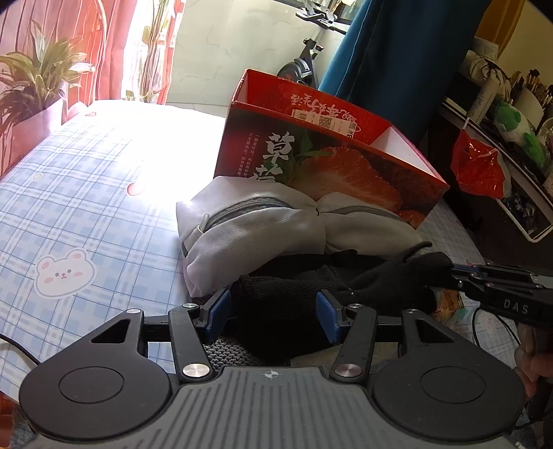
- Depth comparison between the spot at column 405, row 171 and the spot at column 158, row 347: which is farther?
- The spot at column 405, row 171.
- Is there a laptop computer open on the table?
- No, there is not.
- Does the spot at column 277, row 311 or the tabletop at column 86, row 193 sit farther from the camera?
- The tabletop.
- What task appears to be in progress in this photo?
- A gripper appears to be handling pieces of fabric on a table.
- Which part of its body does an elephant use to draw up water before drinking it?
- An elephant uses its trunk to draw up water.
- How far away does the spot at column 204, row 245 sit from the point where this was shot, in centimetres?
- 19.9 cm.
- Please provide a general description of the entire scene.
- Light and dark pieces of fabric lie on a table with a pale checked covering, in front of an open red box with fruit printed on its side. A black gripper occupies the foreground, and a hand is visible at the right edge. A potted plant stands at the left near a bright window, and an exercise bike is partly visible in the background.
